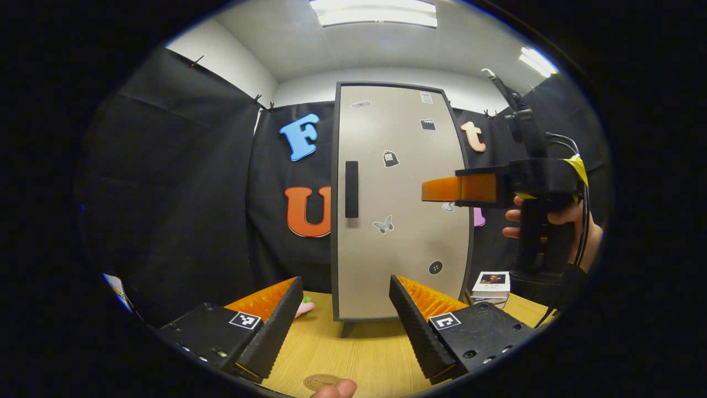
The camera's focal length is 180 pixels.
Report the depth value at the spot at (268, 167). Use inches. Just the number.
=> 35.0
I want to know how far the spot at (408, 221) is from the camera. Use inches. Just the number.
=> 15.5
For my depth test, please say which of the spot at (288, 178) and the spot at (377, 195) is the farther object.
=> spot at (288, 178)
